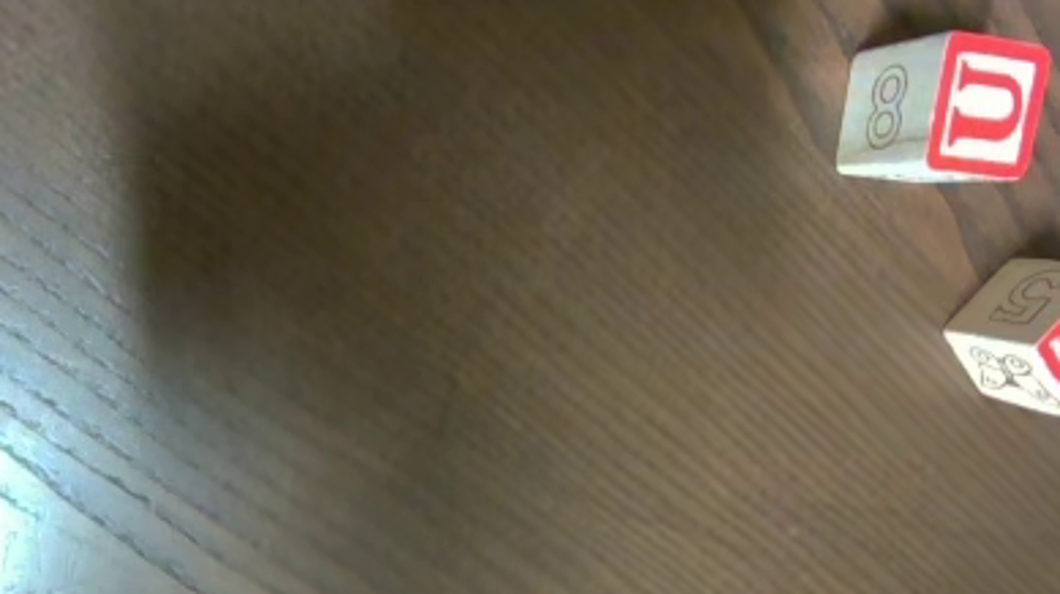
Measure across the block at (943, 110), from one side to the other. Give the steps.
Physical size ≈ 3.2 cm
Edges: (937, 180), (950, 34)
Apparent size = sqrt((950 - 937)^2 + (180 - 34)^2) = 147 px
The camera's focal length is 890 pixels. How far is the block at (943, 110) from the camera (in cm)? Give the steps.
Depth = focal length * physical size / apparent size = 890 * 3.2 / 147 = 19.4 cm
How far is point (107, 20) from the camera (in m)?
0.177
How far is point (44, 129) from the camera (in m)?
0.179
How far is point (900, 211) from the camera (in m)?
0.238
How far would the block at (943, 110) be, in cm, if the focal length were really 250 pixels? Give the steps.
Depth = focal length * physical size / apparent size = 250 * 3.2 / 147 = 5.4 cm
